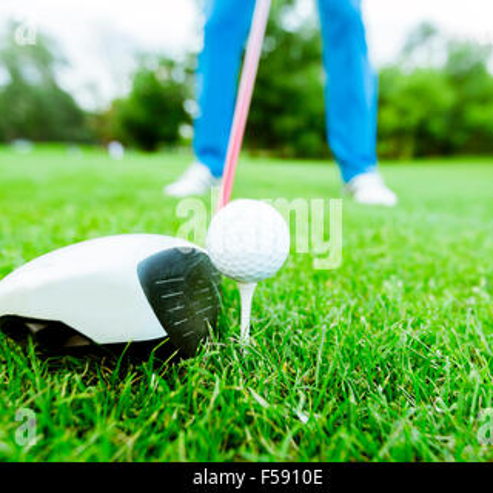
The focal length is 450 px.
1. Depth to the golf tee at column 245, row 310, please.
0.244 m
2. Please tell me the depth of the black clubface at column 182, row 295 as seen from the camera.
0.233 m
